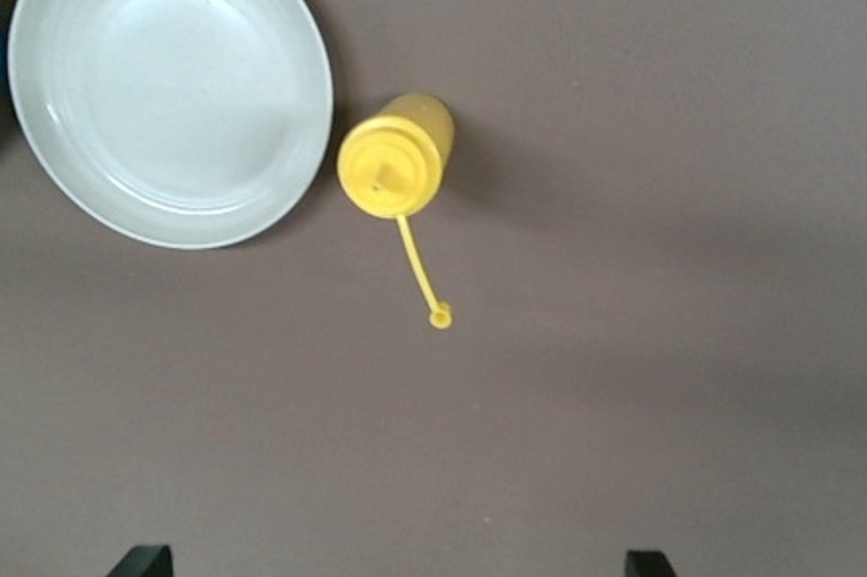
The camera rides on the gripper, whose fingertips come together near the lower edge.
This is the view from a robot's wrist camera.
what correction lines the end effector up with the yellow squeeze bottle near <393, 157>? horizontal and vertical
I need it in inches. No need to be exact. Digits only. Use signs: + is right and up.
-1, 4
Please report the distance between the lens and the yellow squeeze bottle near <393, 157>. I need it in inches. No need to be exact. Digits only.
14
